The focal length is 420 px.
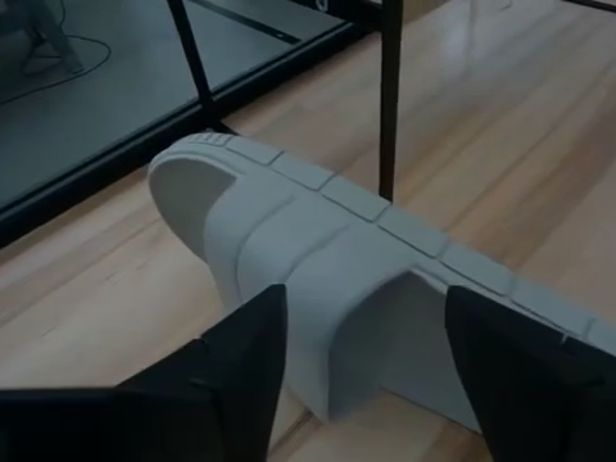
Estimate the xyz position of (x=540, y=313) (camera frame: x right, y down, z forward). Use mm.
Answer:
(76, 27, 131)

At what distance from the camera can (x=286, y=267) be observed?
0.464 feet

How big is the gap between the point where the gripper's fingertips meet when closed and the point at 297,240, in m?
0.05

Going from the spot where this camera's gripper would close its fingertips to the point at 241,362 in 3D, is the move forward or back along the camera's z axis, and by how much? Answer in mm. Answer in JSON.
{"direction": "back", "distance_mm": 40}

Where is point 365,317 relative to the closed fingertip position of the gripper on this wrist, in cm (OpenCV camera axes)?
(0.4, 1.0, 3.5)

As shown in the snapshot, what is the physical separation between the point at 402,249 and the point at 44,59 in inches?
103.23

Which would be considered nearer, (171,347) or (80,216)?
(171,347)

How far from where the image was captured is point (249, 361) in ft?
0.24

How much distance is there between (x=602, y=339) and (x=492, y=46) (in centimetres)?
39.4

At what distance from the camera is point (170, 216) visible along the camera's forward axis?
0.22m

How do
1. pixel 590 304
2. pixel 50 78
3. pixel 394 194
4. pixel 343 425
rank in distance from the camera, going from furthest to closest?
pixel 50 78 > pixel 394 194 > pixel 590 304 > pixel 343 425

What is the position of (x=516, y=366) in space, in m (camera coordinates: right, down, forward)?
(0.037, 0.024, 0.071)

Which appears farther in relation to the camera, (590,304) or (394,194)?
(394,194)

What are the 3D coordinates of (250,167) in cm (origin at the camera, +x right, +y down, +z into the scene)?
(-2.3, -2.6, 17.3)

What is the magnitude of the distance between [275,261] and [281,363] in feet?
0.17

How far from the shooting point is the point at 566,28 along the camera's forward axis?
1.430 ft

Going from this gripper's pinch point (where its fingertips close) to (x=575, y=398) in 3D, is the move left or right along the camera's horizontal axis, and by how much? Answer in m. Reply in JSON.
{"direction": "right", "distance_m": 0.022}

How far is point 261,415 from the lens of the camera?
81 millimetres

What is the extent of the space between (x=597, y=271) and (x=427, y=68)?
0.26 meters

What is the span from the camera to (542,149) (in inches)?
12.39

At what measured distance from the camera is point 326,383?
0.474 feet

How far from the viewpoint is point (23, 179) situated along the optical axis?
162.7cm

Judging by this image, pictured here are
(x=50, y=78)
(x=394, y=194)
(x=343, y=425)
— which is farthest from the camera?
(x=50, y=78)

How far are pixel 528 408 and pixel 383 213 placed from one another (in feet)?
0.32

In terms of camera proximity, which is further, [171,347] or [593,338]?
[171,347]

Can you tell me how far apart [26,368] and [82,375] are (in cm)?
3.6

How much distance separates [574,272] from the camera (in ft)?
0.79
